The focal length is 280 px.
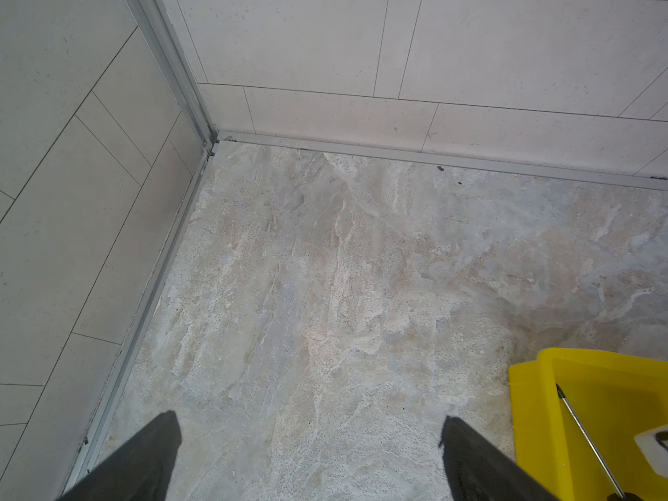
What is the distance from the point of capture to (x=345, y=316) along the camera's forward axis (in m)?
0.370

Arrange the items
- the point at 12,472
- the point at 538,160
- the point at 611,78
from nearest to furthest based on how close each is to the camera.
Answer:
the point at 12,472 → the point at 611,78 → the point at 538,160

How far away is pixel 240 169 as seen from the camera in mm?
465

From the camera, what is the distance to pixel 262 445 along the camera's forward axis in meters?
0.309

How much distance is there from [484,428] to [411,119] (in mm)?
402

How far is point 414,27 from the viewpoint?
35.5 cm

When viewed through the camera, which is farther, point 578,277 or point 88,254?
point 578,277

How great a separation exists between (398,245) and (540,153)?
272 millimetres

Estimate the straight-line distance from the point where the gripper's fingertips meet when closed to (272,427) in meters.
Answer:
0.272

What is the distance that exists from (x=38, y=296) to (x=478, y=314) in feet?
1.680

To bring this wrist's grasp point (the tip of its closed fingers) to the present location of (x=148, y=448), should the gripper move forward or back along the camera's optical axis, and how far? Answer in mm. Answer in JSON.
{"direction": "back", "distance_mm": 25}

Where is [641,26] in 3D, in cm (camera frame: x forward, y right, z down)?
(33.3, 32.1, -21.9)

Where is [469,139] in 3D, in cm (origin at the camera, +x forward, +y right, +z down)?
(46.5, 21.0, -16.2)

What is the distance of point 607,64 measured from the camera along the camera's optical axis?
0.362m

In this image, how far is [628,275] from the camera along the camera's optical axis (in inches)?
15.83

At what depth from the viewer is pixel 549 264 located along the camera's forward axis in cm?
40.6

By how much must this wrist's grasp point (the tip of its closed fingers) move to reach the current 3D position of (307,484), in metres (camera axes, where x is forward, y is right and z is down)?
(0.205, -0.022, 0.184)

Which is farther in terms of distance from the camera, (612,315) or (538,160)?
(538,160)

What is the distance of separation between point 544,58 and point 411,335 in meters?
0.351

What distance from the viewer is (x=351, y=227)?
42.3 cm

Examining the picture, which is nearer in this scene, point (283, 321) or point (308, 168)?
point (283, 321)

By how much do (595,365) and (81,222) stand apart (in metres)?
0.570

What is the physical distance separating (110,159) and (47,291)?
0.163 metres

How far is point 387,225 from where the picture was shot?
0.425 meters

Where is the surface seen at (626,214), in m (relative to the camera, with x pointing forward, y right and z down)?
(0.439, 0.416, -0.047)

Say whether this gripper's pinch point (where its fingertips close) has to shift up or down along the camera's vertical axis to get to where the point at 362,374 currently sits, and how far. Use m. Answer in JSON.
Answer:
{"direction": "down", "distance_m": 0.088}

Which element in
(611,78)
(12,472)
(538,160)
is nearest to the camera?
(12,472)
